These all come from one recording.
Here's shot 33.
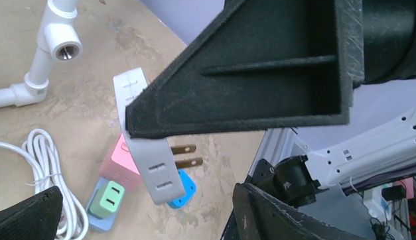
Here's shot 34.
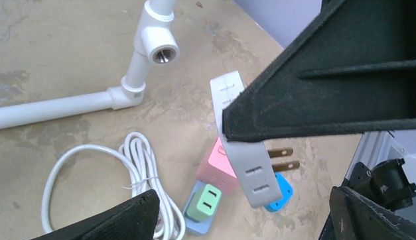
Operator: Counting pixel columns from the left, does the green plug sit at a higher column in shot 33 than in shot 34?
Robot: no
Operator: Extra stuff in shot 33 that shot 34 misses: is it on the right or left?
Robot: right
